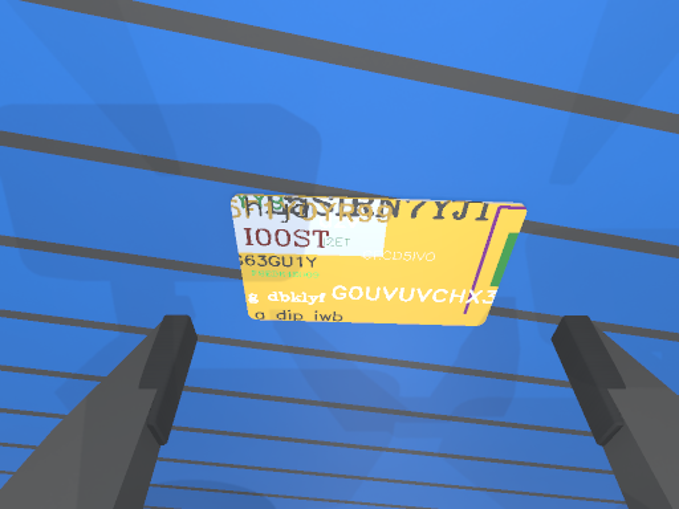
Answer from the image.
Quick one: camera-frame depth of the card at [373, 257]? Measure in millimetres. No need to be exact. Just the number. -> 139
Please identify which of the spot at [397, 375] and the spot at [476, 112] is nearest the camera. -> spot at [476, 112]
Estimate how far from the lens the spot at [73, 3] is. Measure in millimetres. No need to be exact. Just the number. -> 94
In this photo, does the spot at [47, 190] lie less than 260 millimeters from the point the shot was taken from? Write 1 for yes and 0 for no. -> 1
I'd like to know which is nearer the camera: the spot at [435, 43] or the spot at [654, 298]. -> spot at [435, 43]
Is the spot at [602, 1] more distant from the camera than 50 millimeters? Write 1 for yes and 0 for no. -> 1
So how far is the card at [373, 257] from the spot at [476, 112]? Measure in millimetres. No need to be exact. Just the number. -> 53
